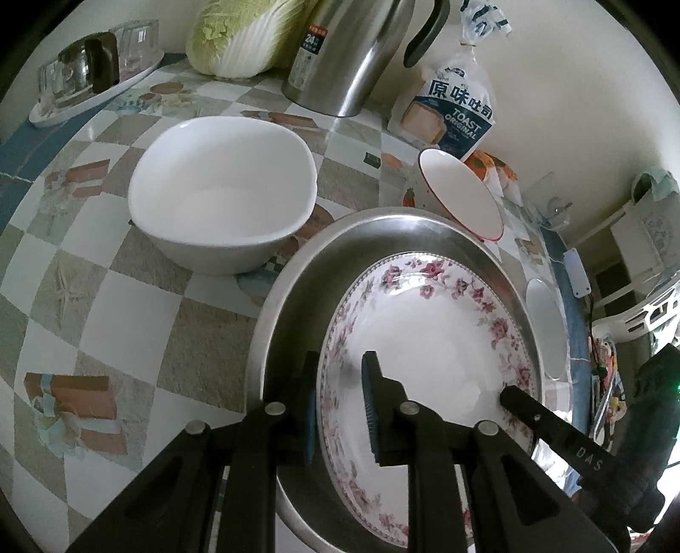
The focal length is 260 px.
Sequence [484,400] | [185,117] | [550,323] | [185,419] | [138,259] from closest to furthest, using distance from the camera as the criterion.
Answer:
[185,419], [138,259], [484,400], [185,117], [550,323]

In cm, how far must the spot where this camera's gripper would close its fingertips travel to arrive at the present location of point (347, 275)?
4.4

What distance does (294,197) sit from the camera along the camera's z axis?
153 millimetres

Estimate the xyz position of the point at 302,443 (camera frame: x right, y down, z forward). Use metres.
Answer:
(-0.011, 0.045, 0.068)

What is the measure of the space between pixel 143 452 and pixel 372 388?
5.66 inches

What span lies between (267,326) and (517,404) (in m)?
0.183

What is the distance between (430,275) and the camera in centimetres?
17.0

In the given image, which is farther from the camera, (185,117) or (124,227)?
(185,117)

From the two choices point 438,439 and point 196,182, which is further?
point 196,182

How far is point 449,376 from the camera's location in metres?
0.166

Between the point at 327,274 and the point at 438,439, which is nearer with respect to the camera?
the point at 438,439

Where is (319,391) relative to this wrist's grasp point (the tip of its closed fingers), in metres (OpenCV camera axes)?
(-0.007, 0.004, -0.035)

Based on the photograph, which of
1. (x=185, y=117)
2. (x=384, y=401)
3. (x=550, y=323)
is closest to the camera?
(x=384, y=401)

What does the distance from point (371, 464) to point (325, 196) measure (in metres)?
0.214

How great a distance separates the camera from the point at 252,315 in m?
0.165

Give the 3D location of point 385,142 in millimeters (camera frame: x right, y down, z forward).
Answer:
(64, -206, 313)

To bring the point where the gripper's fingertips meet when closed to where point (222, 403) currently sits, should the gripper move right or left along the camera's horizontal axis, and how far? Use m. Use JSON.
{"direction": "left", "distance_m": 0.070}

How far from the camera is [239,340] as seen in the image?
15.5cm

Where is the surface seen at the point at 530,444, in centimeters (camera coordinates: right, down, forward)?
(15.4, 12.2, 14.0)

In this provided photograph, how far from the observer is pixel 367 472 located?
114 millimetres

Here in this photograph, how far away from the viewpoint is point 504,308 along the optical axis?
18.0 centimetres

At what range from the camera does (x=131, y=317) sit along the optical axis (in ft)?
0.425

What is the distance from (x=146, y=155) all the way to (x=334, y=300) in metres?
0.143

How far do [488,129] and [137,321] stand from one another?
1.447 ft

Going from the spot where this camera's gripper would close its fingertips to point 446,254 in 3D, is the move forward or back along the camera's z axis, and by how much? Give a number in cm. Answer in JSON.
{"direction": "forward", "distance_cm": 4.5}

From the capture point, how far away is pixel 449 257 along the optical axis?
17.6cm

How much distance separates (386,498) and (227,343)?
132 millimetres
